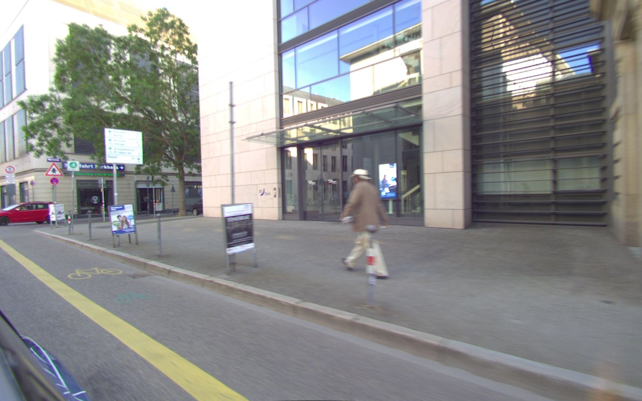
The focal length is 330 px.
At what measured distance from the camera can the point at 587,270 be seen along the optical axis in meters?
5.20

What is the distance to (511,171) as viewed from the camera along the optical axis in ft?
34.2

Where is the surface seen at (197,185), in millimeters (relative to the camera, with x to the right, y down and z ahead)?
(-13925, -1570, 39325)

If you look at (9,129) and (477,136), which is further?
(9,129)

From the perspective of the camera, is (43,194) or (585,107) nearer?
(585,107)

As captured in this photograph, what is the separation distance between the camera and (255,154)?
1651cm

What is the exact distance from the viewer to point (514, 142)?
9959 mm

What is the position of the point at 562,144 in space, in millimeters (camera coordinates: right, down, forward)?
(6784, -1479, 9180)

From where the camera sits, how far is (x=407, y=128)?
11.4 meters

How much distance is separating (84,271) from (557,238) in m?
11.3

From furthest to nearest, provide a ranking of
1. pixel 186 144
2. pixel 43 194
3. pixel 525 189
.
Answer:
pixel 43 194 > pixel 186 144 > pixel 525 189

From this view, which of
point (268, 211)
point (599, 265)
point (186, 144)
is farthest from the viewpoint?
point (186, 144)

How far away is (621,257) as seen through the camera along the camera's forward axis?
5.73 meters

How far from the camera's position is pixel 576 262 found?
5.73m

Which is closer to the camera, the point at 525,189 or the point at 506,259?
the point at 506,259

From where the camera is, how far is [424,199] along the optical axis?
95.7 ft

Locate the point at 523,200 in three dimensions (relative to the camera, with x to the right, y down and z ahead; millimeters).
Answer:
(6119, 40, 9841)

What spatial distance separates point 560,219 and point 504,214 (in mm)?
1369

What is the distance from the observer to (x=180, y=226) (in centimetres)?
1622

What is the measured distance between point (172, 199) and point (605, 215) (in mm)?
36391

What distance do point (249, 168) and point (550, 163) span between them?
12.5 m

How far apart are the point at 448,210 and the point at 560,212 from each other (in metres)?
2.89

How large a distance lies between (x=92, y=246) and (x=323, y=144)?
9084 millimetres
